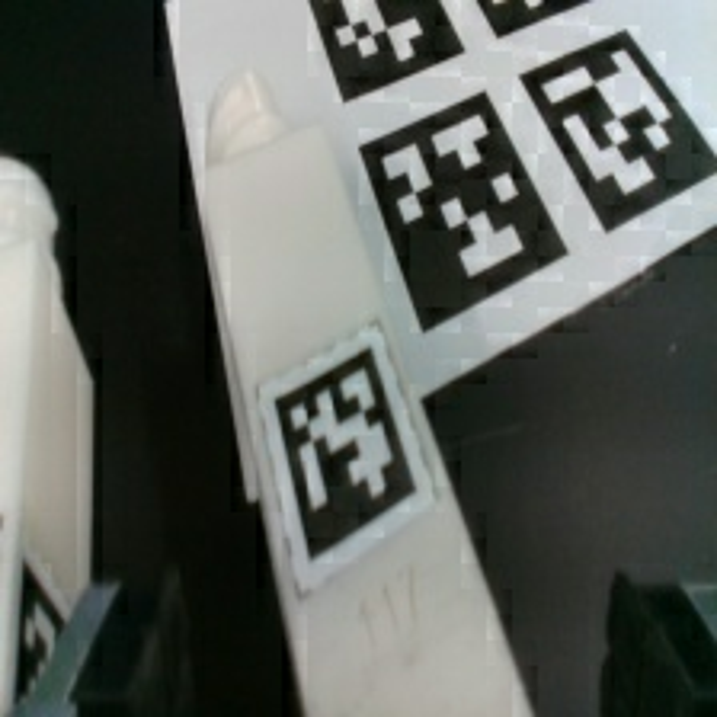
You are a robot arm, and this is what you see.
Prompt: Less than 10cm between the lens and the surface at (x=337, y=593)? Yes or no?
Response: yes

Prompt: Could you work out the distance between the surface at (x=337, y=593) and the surface at (x=433, y=641) (cm)? Digits only.
Response: 1.5

Prompt: How far from the camera would you say the surface at (x=443, y=628) is (cm)? Digits only.
Response: 7.8

